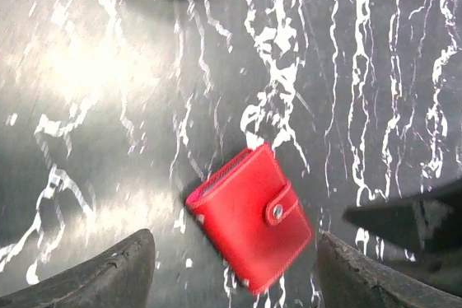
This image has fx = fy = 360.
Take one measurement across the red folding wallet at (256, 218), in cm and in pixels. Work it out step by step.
Physical span ≈ 8.1 cm
Edges: (217, 247), (294, 191)
Span in the image = √((294 − 217)² + (247 − 191)²) = 95 px
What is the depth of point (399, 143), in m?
0.411
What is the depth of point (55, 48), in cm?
20.3
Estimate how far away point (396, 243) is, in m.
0.277
